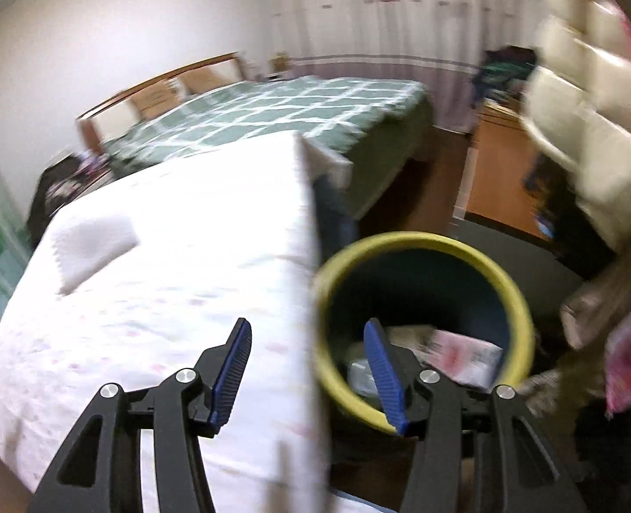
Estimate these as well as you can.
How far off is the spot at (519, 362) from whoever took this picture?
7.0 inches
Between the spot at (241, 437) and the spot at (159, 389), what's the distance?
4.0 inches
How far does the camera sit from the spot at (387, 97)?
50.7 inches
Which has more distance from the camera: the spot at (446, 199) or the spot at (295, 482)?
the spot at (446, 199)
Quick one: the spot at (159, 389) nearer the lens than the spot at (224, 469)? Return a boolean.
true
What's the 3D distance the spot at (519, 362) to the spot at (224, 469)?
9.9 inches
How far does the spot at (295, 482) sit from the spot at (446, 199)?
69.6 inches
